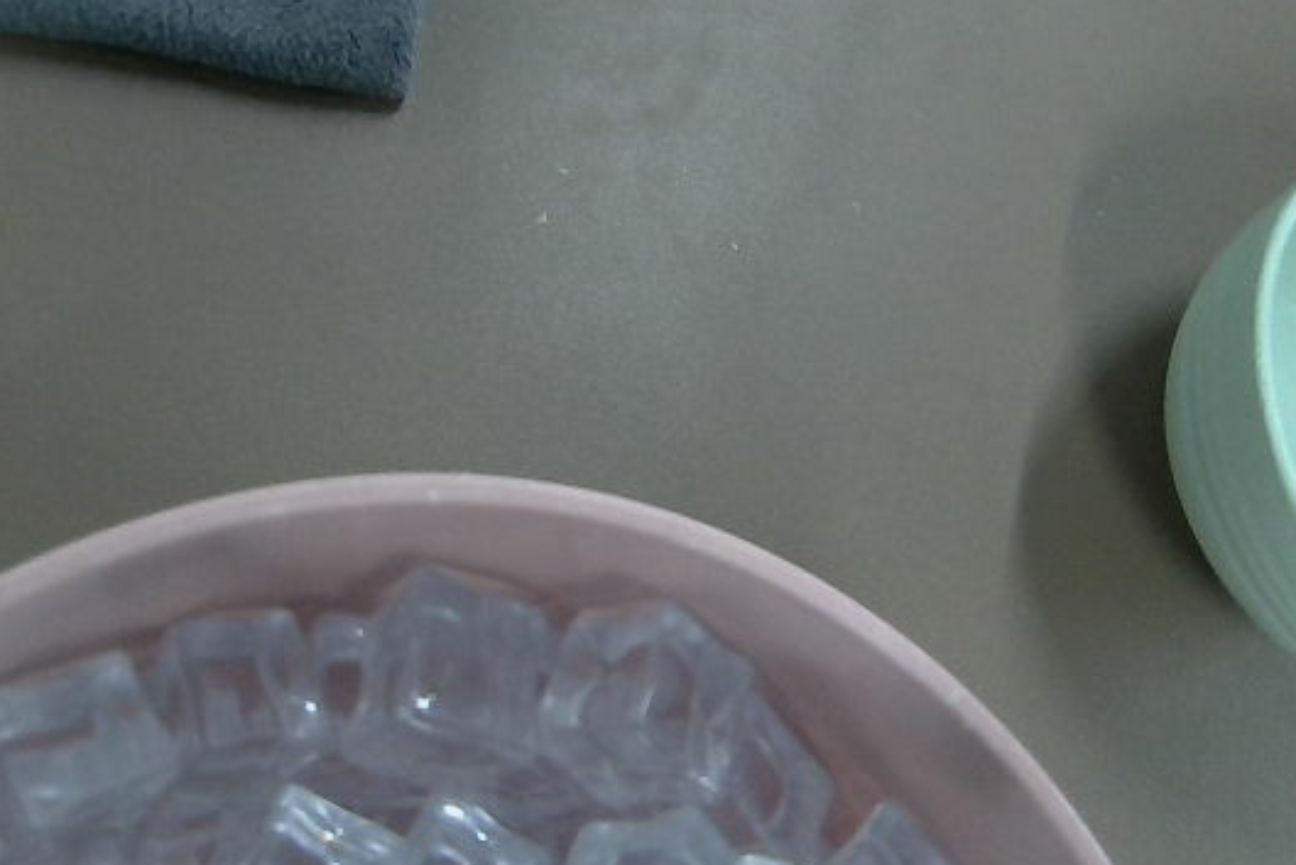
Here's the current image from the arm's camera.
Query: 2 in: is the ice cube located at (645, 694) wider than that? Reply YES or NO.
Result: NO
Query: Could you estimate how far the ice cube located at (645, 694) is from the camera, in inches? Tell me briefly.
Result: It's roughly 6.4 in from the lens.
